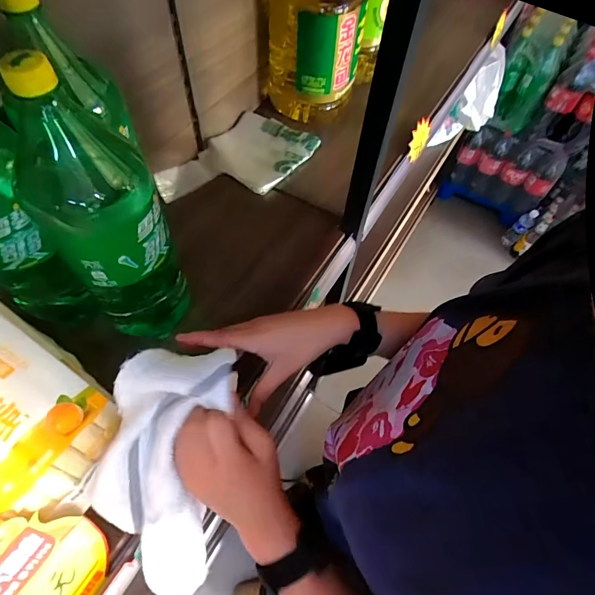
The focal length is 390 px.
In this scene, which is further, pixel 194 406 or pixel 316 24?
pixel 316 24

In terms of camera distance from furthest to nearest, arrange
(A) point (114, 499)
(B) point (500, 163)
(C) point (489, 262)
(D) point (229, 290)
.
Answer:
(C) point (489, 262)
(B) point (500, 163)
(D) point (229, 290)
(A) point (114, 499)

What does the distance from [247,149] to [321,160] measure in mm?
135

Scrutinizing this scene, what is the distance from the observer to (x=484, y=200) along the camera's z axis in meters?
1.777

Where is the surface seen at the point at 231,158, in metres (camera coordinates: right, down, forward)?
(-0.115, -0.240, 0.670)

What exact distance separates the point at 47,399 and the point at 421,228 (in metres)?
1.730

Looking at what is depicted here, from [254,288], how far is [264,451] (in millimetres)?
267

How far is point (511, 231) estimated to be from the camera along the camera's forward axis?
1.737 metres

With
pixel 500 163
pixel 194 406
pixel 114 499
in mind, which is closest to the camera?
pixel 194 406

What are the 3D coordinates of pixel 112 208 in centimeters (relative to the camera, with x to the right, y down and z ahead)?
(-15.5, -7.4, 32.4)

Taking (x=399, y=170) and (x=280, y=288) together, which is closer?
(x=280, y=288)

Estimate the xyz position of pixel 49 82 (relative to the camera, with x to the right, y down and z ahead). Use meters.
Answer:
(-0.160, -0.139, 0.251)

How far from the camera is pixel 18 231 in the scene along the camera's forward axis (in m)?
0.347

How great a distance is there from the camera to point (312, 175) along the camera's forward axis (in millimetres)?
684

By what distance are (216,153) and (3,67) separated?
0.449 meters

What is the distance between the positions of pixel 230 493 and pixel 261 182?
47.4cm

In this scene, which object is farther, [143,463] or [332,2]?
[332,2]

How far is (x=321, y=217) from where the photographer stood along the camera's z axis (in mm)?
621

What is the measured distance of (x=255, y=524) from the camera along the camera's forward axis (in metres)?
0.332

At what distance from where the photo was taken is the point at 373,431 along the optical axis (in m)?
0.276

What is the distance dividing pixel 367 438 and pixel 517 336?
0.390 ft

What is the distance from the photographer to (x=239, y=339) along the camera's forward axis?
1.261 feet

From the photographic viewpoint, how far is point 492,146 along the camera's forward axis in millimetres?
1529
